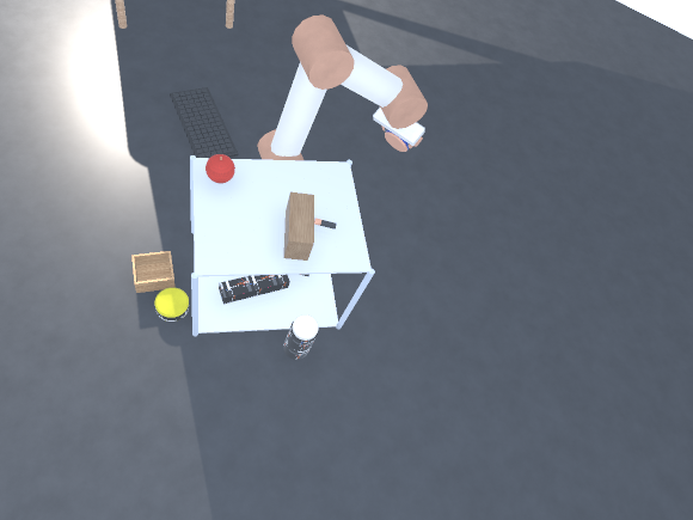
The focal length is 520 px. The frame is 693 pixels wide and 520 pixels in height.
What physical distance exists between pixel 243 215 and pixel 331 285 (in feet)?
1.376

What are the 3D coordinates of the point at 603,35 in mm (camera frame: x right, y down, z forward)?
(1203, -1054, 2516)

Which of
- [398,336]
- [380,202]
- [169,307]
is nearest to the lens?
[169,307]

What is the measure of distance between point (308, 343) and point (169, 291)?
0.393 meters

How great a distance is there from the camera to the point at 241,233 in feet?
3.715

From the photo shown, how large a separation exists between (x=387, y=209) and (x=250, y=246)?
670 mm

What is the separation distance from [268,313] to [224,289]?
135 mm

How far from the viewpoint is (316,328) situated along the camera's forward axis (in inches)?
49.39

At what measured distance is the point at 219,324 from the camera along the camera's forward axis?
1.349 meters

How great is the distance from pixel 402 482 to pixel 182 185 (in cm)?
101.8

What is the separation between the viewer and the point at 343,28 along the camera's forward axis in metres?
2.092

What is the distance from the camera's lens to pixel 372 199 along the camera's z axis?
1.690 metres

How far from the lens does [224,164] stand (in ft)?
3.739

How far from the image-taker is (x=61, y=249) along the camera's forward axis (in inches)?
53.08

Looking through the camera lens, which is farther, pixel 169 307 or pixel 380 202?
pixel 380 202

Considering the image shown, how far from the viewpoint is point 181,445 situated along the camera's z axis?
119.0 cm

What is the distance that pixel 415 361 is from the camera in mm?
1443

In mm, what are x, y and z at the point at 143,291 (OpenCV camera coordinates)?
(-533, 82, 1342)

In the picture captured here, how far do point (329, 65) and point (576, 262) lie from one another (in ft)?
3.634

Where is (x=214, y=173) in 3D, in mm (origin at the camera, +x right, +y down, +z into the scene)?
(-293, -190, 1139)

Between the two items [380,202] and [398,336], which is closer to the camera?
[398,336]

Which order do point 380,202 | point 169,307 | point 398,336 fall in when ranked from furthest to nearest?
point 380,202 → point 398,336 → point 169,307
